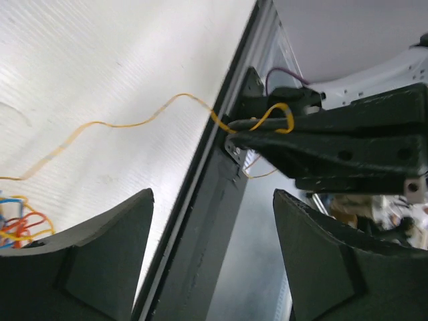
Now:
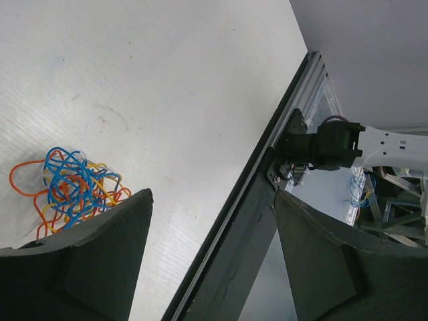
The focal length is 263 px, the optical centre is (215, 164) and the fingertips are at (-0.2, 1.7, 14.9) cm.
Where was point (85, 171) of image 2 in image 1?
out of view
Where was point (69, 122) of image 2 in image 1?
out of view
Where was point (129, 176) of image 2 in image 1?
[47, 186]
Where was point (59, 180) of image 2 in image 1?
out of view
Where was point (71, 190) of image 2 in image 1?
out of view
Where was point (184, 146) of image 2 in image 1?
[119, 133]
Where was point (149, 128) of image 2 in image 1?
[64, 118]
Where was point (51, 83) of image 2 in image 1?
out of view
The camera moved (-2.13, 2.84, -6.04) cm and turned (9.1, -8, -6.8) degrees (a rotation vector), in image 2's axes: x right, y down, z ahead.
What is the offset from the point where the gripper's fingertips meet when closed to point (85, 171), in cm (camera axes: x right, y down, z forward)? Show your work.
Match in image 1: out of view, so can't triangulate
Depth ≈ 22.8 cm
Right of the camera = (x - centre x) * depth / focal length = (85 - 215) * 22.8 / 263 = -11.3 cm
Down from the camera = (y - centre y) * depth / focal length = (171 - 164) * 22.8 / 263 = 0.6 cm
From the fingertips = (right, down, depth) - fingertips = (-11.3, 0.6, 22.8) - (-0.2, 1.7, 14.9) = (-11.1, -1.1, 7.9) cm
If I closed now, would that point be between the fingertips? no
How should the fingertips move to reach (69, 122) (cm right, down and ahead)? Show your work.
Match in image 1: out of view, so can't triangulate
Depth ≈ 26.7 cm
Right of the camera ≈ -15.0 cm
Down from the camera ≈ -4.3 cm
From the fingertips = (right, down, depth) - fingertips = (-15.0, -4.3, 26.7) - (-0.2, 1.7, 14.9) = (-14.8, -6.0, 11.8) cm
If I closed now, would that point be between the fingertips? no
